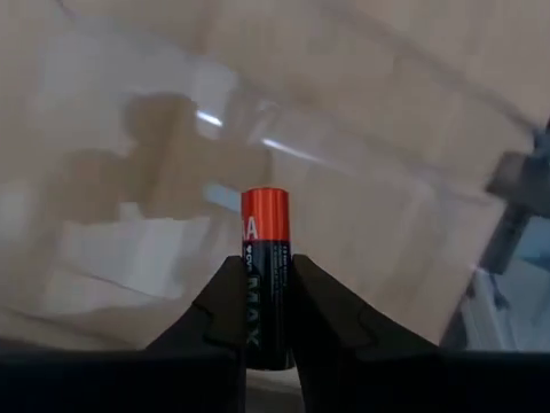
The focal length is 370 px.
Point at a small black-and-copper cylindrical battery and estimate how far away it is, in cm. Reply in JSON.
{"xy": [265, 201], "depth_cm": 9.7}
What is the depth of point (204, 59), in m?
0.169
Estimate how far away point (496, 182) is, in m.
0.212
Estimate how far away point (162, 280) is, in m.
0.188
